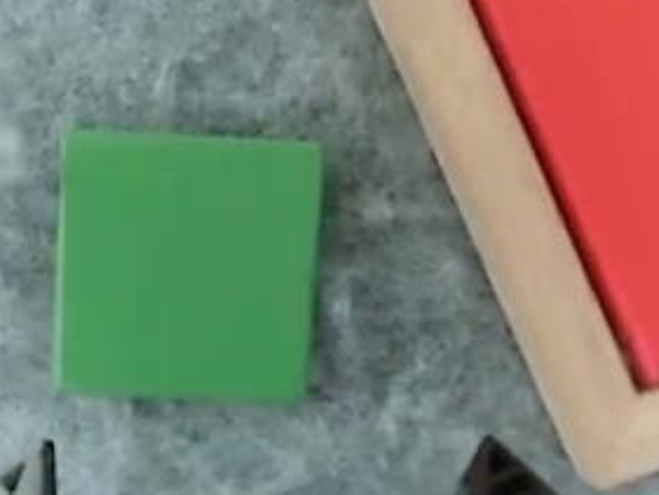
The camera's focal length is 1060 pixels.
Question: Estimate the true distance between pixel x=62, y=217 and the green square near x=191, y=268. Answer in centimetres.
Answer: 1.7

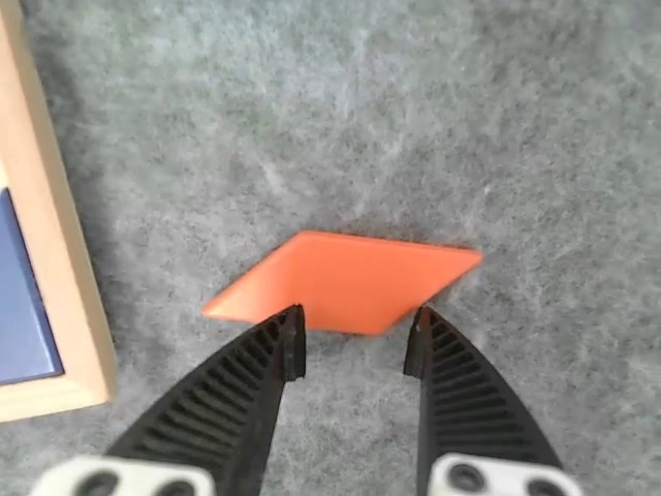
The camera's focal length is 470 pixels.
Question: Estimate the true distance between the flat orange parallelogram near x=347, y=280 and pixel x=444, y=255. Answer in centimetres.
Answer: 2.7

